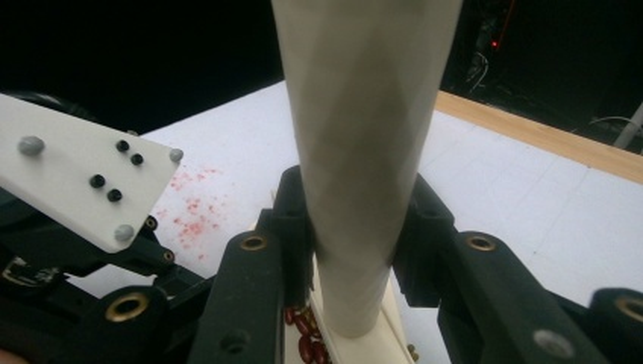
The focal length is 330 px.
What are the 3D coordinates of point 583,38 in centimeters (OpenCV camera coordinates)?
(108.7, -59.3, 135.7)

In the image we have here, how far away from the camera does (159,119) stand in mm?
1021

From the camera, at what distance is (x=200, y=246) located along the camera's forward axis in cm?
26.2

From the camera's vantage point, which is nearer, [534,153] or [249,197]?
[249,197]

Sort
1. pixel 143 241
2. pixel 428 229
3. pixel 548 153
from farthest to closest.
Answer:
pixel 548 153 → pixel 143 241 → pixel 428 229

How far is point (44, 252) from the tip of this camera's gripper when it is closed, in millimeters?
108

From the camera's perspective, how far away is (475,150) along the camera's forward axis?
357 mm

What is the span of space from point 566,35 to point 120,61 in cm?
170.9

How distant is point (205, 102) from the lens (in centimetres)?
113.2

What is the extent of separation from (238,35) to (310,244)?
1.208 meters

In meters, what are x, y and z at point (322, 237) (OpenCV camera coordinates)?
(0.000, 0.014, 0.081)

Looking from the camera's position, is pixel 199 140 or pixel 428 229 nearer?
pixel 428 229

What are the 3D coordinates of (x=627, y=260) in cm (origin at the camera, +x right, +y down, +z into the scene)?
(22.9, 5.9, 24.5)

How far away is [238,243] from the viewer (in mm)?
72

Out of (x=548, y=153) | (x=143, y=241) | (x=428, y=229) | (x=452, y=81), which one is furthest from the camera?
(x=452, y=81)

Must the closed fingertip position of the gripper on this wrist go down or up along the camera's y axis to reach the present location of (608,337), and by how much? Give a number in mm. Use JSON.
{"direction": "down", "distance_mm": 20}

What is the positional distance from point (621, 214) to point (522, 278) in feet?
1.024

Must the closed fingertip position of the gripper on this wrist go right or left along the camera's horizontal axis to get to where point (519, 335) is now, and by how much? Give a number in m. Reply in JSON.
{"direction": "right", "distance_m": 0.020}

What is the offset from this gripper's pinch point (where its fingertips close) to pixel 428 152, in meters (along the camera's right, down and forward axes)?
(0.108, -0.038, 0.245)

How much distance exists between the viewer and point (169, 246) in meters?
0.263

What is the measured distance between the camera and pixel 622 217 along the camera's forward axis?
27.8cm

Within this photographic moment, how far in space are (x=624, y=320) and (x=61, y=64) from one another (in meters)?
1.032

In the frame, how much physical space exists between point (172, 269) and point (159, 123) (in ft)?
3.148

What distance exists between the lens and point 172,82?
3.319ft

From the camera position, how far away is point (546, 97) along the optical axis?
1.568 metres

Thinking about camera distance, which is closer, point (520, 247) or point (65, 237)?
point (65, 237)

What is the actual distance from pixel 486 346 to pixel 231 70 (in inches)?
48.86
